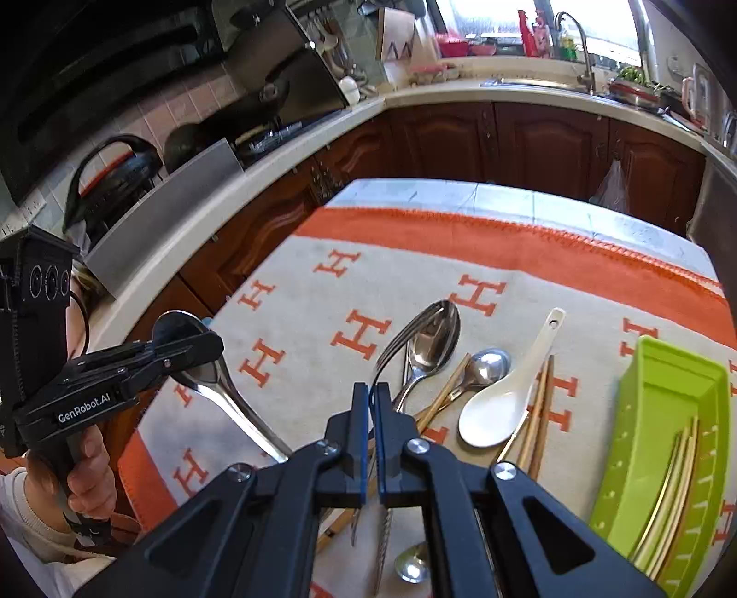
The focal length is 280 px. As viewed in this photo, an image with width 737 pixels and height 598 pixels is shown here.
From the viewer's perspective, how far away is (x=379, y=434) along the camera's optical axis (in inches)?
3.45

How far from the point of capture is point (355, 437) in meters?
0.085

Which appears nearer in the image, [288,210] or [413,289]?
[413,289]

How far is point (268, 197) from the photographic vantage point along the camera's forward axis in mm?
504

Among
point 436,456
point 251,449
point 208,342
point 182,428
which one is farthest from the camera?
point 182,428

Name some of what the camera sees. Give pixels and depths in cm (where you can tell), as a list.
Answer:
- green tray (663,382)
- smaller spoon (488,363): 20.3 cm
- steel fork (406,333)
- large steel spoon (435,338): 21.8 cm
- white ceramic spoon (501,409): 17.5 cm

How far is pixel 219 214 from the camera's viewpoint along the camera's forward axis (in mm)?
408

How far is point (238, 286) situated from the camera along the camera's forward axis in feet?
1.663

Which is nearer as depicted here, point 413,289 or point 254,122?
point 413,289

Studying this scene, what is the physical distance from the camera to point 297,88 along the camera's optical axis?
68.1 centimetres

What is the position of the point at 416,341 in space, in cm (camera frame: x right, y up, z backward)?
(3.8, -2.0, -22.4)

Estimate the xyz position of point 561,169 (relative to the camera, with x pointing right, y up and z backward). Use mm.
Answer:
(589, 452, -628)

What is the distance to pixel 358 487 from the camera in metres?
0.067

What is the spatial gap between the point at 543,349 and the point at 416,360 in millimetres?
102

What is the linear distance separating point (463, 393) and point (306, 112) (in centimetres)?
102.9

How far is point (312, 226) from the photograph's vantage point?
42.3 centimetres

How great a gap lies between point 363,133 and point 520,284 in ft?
2.288

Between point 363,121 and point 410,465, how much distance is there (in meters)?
0.841
